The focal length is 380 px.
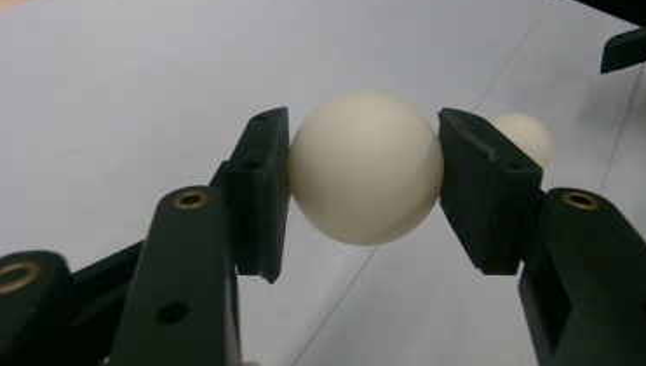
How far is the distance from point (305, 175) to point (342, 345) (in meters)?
0.097

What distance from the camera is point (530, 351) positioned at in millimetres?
170

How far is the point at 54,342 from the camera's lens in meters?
0.059

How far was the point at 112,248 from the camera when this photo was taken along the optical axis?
182 millimetres

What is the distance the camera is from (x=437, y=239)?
0.651ft

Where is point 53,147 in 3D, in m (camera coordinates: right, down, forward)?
(-0.147, -0.020, 0.210)

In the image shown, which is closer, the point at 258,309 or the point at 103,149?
the point at 258,309

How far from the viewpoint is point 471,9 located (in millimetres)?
331

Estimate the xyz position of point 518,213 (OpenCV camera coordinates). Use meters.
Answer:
(0.043, 0.007, 0.081)

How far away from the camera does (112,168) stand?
20.6 cm

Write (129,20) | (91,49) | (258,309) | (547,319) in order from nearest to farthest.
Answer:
(547,319) < (258,309) < (91,49) < (129,20)

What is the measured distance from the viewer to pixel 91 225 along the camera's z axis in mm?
187

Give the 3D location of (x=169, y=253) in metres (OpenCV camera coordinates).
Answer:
(-0.025, 0.012, 0.064)

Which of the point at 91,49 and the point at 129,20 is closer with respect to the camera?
the point at 91,49

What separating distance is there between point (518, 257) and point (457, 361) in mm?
102

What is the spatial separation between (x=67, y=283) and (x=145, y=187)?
0.479 feet

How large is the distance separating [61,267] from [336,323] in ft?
0.420

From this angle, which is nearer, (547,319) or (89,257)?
(547,319)

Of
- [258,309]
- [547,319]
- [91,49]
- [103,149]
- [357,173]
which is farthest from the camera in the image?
[91,49]

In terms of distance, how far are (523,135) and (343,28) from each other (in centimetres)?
16.5

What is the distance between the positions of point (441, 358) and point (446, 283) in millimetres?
35

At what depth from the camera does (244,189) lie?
8.1cm

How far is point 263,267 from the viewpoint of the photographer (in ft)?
0.291
